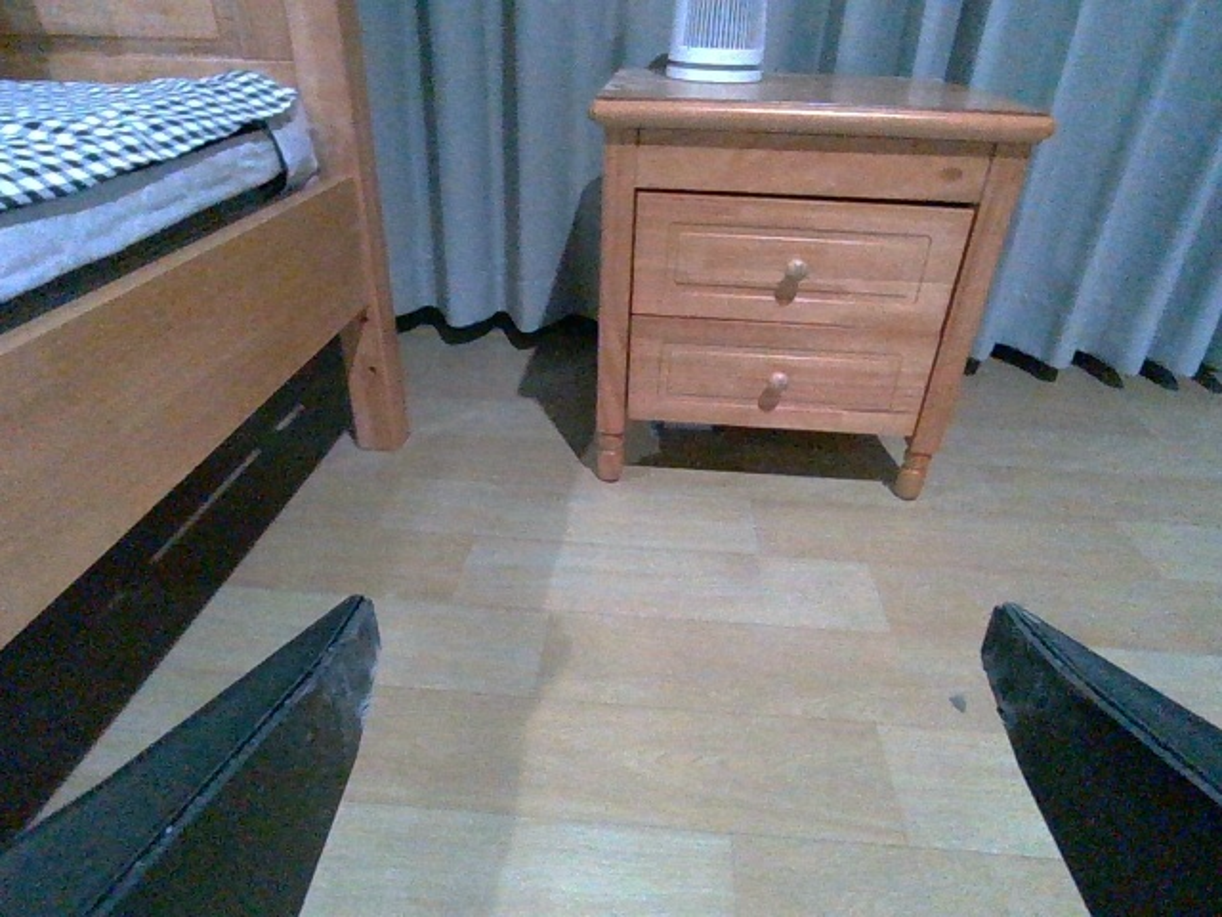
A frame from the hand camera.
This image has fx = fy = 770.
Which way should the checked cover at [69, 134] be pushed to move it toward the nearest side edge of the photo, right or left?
left
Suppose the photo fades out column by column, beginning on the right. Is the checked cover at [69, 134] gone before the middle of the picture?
no
